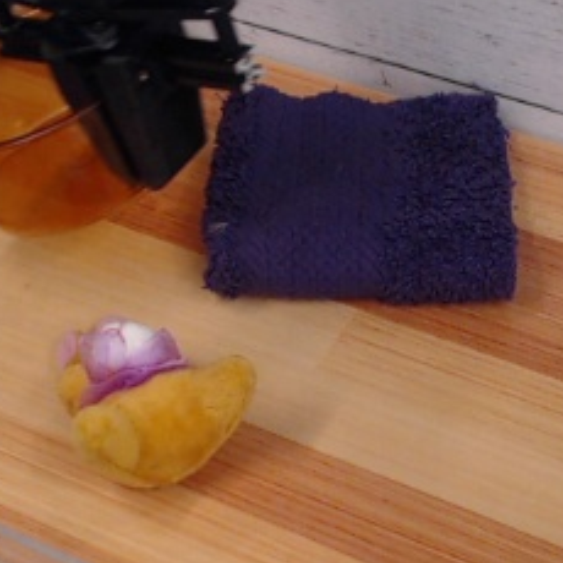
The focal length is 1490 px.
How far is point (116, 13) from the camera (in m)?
0.423
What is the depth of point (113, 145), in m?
0.468
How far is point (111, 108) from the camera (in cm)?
46.3
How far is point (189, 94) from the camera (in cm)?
46.3
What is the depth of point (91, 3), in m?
0.424
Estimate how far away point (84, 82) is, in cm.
45.1
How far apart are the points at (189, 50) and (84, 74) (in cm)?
3.9
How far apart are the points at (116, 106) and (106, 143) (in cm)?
2.1
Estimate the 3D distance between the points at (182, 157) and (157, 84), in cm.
3.6
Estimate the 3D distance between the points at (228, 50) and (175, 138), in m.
0.053
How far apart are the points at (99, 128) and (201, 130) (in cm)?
3.3
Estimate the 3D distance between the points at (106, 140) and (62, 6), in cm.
4.9
